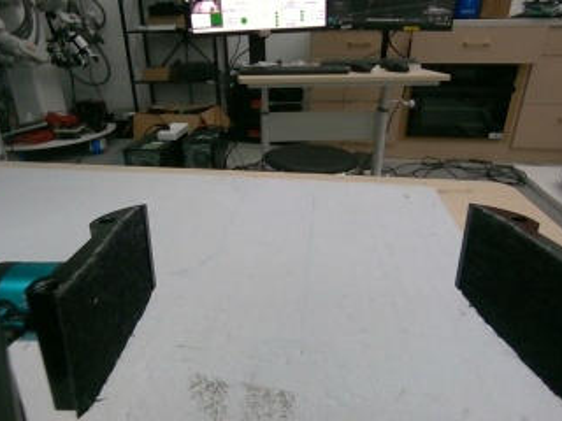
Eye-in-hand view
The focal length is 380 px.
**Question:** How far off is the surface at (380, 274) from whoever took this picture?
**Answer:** 0.27 metres

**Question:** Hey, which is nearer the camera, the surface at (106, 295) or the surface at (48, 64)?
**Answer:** The surface at (106, 295)

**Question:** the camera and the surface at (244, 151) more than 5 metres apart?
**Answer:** No

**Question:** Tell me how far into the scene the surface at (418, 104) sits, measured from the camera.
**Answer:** 2.54 metres

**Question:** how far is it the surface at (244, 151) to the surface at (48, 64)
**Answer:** 1.54 metres

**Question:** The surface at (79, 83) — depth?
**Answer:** 3.19 metres

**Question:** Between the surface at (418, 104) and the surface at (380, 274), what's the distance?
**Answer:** 2.53 metres

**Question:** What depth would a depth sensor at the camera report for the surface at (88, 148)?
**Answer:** 2.79 metres

